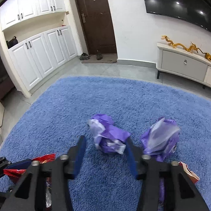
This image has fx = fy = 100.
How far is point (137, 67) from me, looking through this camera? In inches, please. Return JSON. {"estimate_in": 53.2}
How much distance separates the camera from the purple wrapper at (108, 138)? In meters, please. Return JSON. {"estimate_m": 0.105}
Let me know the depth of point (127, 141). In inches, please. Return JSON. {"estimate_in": 3.9}
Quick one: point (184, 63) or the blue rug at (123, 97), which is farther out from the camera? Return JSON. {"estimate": "point (184, 63)"}
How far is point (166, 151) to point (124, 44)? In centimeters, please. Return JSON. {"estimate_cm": 148.8}
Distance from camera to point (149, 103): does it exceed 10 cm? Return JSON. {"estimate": true}
